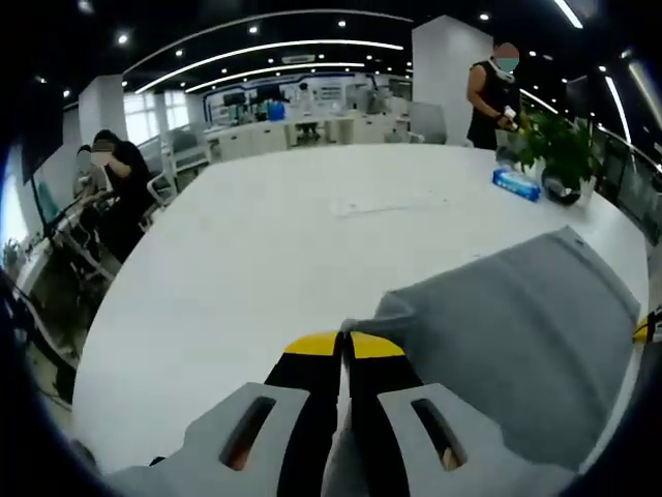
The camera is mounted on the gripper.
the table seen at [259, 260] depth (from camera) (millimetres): 295
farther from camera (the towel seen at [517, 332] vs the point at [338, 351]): towel seen at [517, 332]
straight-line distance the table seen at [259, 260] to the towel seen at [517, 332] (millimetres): 346
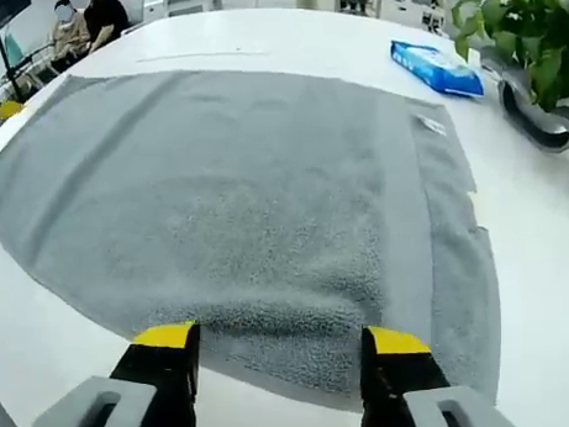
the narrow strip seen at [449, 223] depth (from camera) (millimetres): 170
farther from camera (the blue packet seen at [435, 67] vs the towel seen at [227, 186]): blue packet
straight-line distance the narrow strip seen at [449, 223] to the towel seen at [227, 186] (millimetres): 172
